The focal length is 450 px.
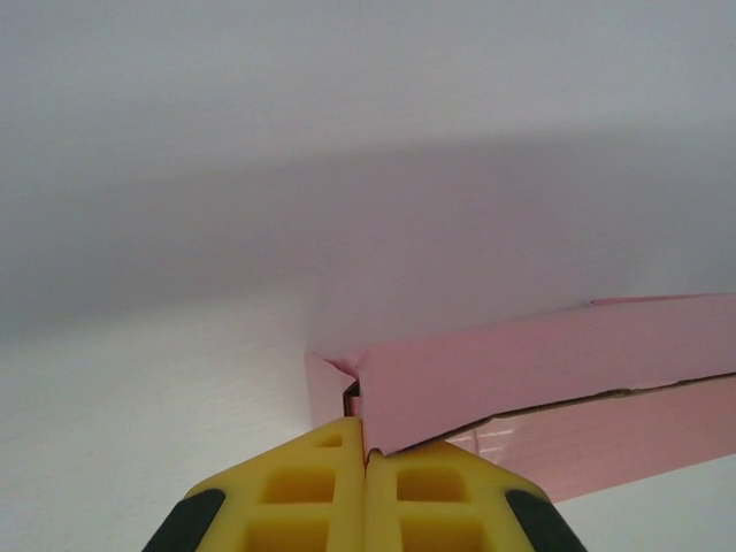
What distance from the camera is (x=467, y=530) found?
2.65 inches

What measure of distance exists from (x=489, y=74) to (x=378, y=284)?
121 mm

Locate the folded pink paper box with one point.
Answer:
(541, 368)

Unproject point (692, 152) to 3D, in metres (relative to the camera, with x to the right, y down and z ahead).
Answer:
(0.189, -0.071, 0.256)

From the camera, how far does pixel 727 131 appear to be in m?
0.263

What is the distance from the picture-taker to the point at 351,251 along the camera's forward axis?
0.207 m

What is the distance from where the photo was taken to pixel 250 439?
194mm

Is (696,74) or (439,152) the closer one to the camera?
(439,152)

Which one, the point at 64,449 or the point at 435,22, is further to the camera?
the point at 435,22

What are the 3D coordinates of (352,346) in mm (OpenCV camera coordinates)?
(-5, 32, 206)

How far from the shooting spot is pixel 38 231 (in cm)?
17.7

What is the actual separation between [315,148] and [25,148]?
4.54 inches

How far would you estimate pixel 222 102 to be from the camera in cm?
19.5

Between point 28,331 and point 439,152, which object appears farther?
point 439,152

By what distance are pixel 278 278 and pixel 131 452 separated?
93mm

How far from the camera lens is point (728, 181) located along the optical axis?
262 millimetres

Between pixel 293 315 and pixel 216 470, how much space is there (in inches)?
2.89

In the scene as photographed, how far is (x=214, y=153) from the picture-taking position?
0.193 m
